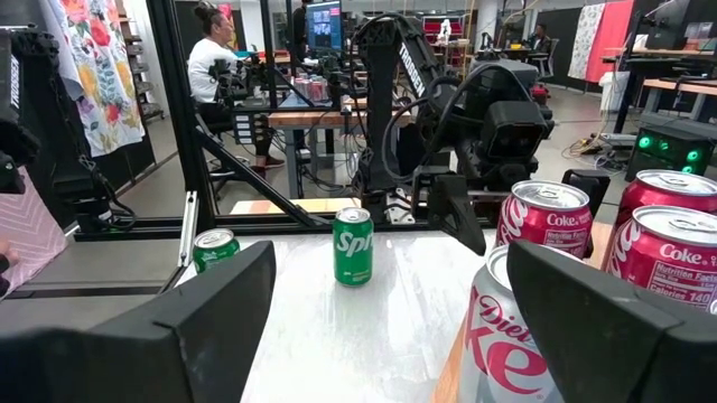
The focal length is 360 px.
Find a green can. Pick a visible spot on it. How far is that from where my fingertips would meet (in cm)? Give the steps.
Where the fingertips would meet: at (395, 264), depth ≈ 10.9 cm
Green can: at (352, 223), depth ≈ 57.3 cm
Ahead = object depth − fingertip depth = 57.3 − 10.9 = 46.4 cm
Right of the fingertips ≈ -2.4 cm
Down from the fingertips ≈ 1.3 cm
Total distance = √(ahead² + right² + down²) = √(46.4² + (-2.4)² + 1.3²) = 46.5 cm
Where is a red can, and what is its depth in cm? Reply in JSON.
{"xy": [546, 217], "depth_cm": 26.2}
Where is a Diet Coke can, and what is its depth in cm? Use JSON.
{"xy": [663, 256], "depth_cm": 22.1}
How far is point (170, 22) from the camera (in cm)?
61.2
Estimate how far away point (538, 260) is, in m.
0.090
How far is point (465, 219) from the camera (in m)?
0.337
